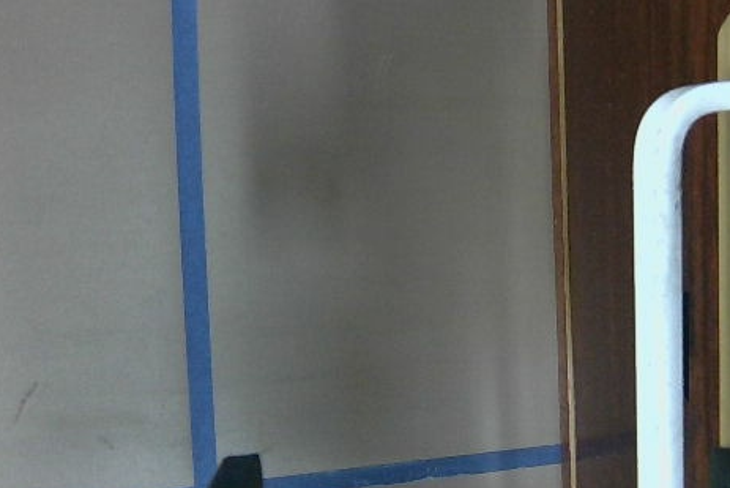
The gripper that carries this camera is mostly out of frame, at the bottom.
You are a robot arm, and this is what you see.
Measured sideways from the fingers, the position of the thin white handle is 49 mm to the right.
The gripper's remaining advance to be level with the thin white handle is 36 mm.
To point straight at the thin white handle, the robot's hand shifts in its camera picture up.
